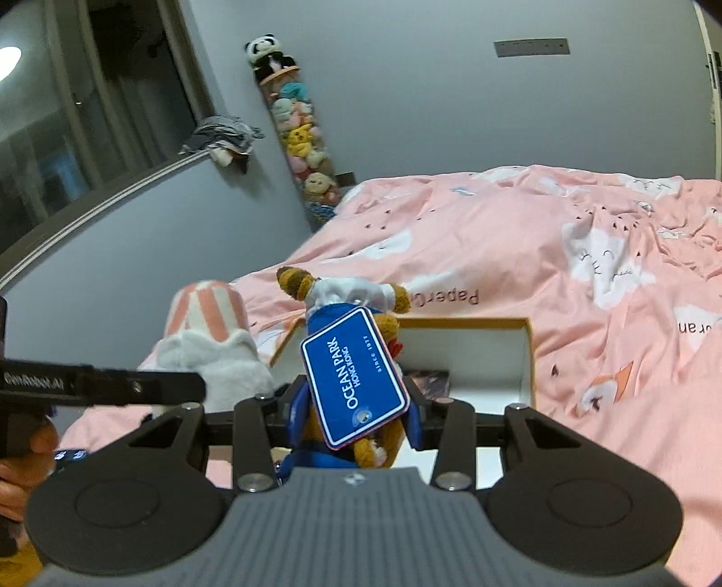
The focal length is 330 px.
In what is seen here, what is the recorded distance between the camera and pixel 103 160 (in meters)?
1.162

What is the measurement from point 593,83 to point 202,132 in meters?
2.123

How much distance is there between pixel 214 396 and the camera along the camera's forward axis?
174 millimetres

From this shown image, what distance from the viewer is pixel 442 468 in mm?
62

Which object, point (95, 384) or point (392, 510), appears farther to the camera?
point (95, 384)

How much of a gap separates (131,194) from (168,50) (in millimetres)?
1037

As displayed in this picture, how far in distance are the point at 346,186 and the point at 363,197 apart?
1.281m

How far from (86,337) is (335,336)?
142.4 cm

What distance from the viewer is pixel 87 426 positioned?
361 mm

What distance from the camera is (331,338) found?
143 mm

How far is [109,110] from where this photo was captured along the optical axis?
112.3 cm

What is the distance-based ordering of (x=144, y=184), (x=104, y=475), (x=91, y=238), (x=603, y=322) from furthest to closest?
(x=144, y=184), (x=91, y=238), (x=603, y=322), (x=104, y=475)

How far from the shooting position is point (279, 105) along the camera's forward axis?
1771mm

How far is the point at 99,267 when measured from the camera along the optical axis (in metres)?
1.093

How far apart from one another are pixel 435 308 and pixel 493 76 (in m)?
1.634

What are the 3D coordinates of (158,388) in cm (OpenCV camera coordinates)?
(-10.2, 4.2, 14.9)

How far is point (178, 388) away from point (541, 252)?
51.8cm

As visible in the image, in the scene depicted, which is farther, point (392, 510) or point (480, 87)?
point (480, 87)

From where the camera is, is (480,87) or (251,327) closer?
(251,327)

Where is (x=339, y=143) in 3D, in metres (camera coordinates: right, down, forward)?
(-0.110, -1.058, 2.023)

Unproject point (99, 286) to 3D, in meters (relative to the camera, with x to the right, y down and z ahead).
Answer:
(-1.061, -0.082, 1.101)

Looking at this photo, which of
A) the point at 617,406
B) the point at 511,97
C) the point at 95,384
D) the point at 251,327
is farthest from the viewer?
the point at 511,97

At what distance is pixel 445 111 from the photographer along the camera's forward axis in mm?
1649
